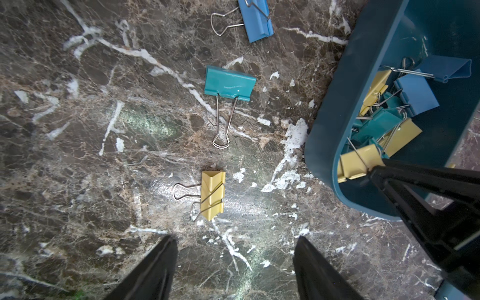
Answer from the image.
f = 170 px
With y measured downward from the top of the image, whose center has the lower y number, the yellow binder clip @ (212, 186) or the blue clip @ (257, 22)?
The blue clip.
If objects in the photo were listed from top to bottom, which of the yellow binder clip @ (212, 186) or the blue clip @ (257, 22) would come later?
The yellow binder clip.
